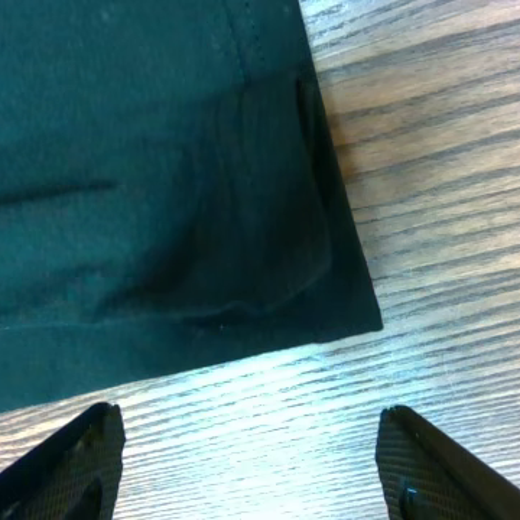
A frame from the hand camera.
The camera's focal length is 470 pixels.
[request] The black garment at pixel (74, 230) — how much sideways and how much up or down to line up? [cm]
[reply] 5.3cm to the left, 2.0cm up
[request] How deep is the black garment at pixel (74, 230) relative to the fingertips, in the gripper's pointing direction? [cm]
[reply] about 5.9cm
